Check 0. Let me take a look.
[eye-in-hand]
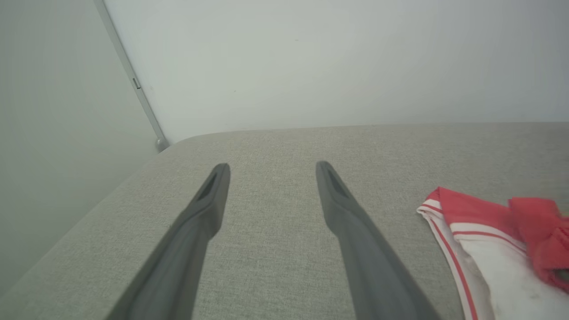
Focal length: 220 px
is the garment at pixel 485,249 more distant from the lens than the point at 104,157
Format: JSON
{"estimate": false}
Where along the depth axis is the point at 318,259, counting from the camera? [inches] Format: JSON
{"estimate_in": 8.1}
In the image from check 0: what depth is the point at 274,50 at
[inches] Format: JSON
{"estimate_in": 23.6}
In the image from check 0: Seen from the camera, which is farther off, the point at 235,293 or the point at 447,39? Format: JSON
{"estimate": "point at 447,39"}
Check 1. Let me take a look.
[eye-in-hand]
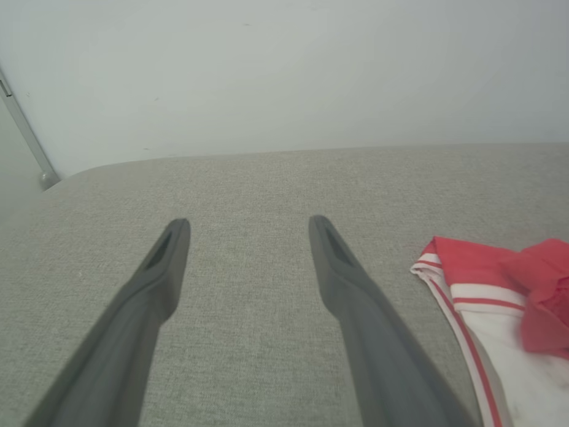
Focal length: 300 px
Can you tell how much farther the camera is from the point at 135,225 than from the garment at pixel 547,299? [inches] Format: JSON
{"estimate_in": 6.0}
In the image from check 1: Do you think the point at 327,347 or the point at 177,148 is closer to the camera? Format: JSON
{"estimate": "point at 327,347"}
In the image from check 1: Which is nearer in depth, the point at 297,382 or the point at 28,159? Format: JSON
{"estimate": "point at 297,382"}
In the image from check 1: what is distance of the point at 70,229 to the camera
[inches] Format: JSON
{"estimate_in": 12.5}
